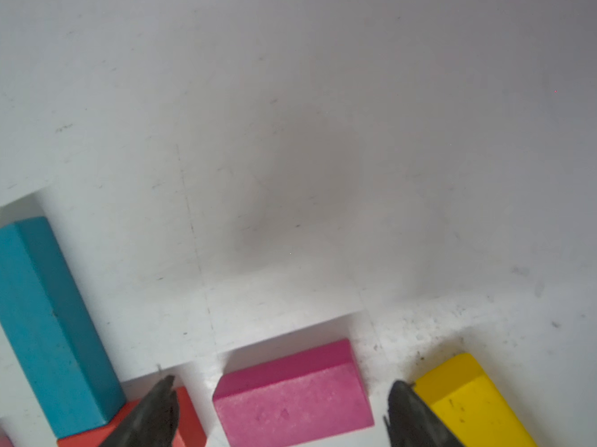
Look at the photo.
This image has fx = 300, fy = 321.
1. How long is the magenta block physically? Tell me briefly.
Roughly 5.9 cm at its longest.
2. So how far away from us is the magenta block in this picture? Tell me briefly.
11.7 cm or so.
